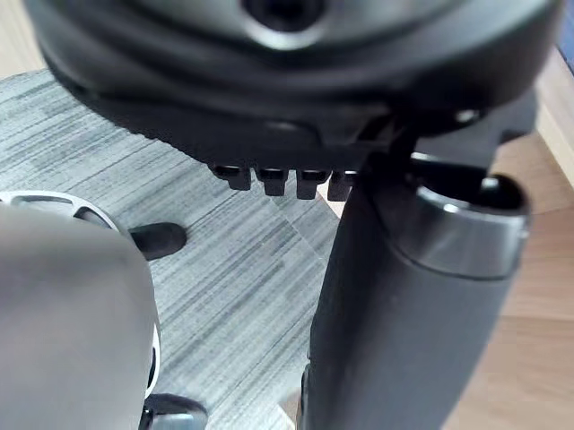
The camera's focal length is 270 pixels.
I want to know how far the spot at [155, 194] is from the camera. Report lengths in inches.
21
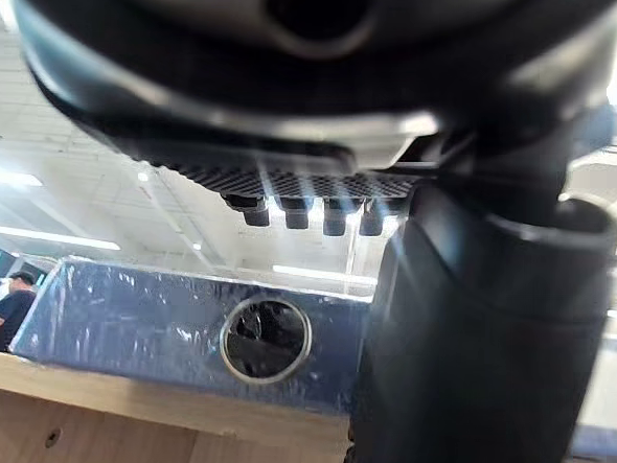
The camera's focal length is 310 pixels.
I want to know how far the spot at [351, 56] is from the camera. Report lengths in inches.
2
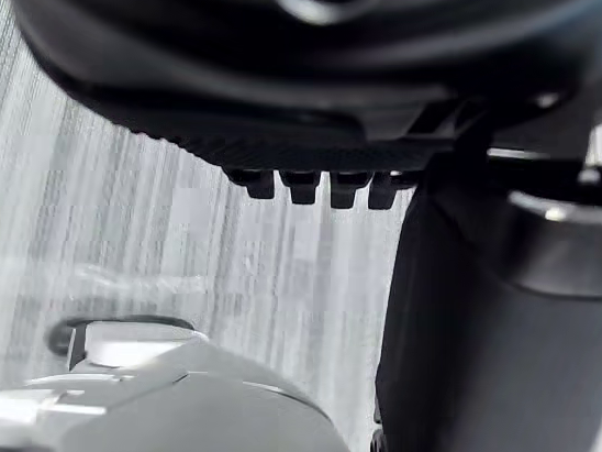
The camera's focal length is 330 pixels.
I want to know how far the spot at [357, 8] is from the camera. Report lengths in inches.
2
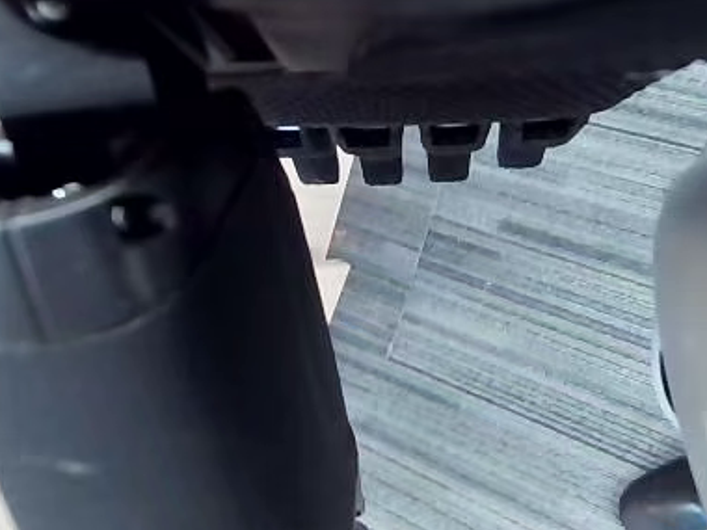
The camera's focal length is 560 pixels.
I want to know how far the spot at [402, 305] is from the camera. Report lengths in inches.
26
